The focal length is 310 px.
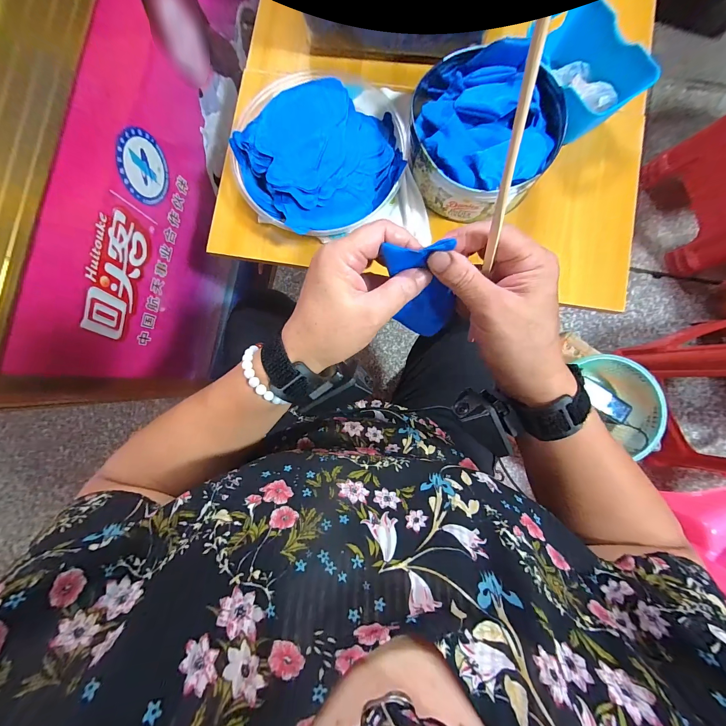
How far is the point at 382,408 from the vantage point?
42.3cm

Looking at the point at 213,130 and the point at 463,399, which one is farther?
the point at 213,130

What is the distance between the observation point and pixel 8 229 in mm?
276

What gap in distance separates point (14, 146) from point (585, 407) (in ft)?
1.723

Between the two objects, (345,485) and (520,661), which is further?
(345,485)

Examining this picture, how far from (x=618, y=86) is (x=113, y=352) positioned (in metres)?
0.772

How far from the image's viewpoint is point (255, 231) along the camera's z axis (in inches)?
17.61

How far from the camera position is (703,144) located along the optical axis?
0.744 meters

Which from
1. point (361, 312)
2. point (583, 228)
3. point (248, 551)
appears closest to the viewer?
point (248, 551)

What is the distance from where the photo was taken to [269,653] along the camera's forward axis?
140 mm

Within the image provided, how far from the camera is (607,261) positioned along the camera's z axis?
0.421 m

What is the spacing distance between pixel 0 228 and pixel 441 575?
44.9cm

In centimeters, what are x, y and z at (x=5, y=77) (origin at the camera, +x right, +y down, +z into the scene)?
(-30.0, -23.9, 25.6)

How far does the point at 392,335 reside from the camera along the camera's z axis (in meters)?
0.921

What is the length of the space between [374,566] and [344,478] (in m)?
0.061

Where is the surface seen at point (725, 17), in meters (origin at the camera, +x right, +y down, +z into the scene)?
(1.011, -0.963, 0.853)

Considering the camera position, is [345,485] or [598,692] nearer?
[598,692]

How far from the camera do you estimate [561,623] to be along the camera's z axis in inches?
6.42

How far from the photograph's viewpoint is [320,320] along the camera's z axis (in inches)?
8.40

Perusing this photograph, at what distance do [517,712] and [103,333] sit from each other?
532mm

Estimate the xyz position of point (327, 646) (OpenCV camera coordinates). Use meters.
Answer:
(-0.017, 0.134, 0.144)

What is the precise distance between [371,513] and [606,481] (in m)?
0.197

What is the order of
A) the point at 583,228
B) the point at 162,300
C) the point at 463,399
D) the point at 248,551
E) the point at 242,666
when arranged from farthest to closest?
the point at 162,300, the point at 583,228, the point at 463,399, the point at 248,551, the point at 242,666
